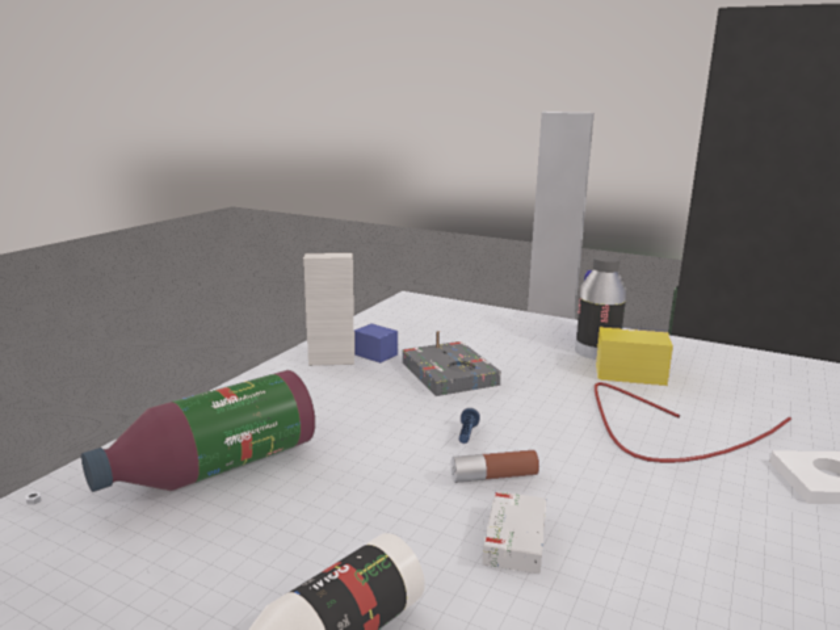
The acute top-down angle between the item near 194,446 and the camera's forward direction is 50 degrees.
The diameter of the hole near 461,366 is 1.2 in.
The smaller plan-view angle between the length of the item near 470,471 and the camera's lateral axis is 11 degrees.
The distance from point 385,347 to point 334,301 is 3.3 in.
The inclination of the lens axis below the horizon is 19 degrees.
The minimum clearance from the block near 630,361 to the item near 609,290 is 0.7 in.
